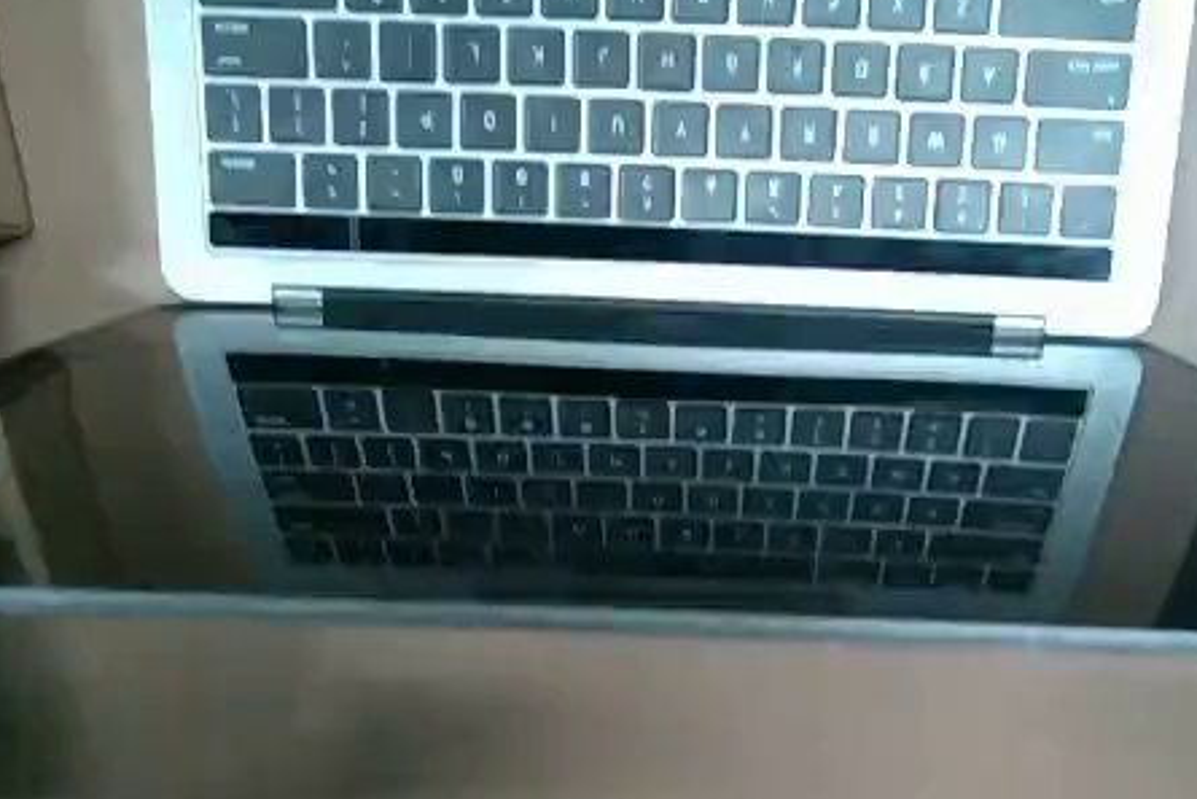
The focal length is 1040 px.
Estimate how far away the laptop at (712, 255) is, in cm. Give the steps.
Real size ≈ 30.6 cm
Opposite edges: (162, 255), (1163, 255)
Size in the image = 1163 − 162 = 1001 px
Distance from the camera = focal length × real size ÷ size in the image = 1040 × 30.6 ÷ 1001 = 31.8 cm
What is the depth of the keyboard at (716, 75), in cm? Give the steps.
Real size ≈ 27.4 cm
Opposite edges: (202, 56), (1129, 91)
Size in the image = √((1129 − 202)² + (91 − 56)²) = 928 px
Distance from the camera = focal length × real size ÷ size in the image = 1040 × 27.4 ÷ 928 = 30.7 cm
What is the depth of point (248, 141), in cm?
30.9
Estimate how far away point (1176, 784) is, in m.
0.359
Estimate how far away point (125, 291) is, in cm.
32.5
